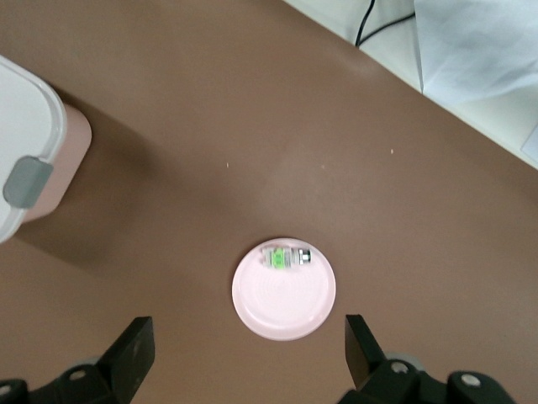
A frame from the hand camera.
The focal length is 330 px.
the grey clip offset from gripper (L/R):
0.29 m to the left
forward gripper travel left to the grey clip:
0.24 m
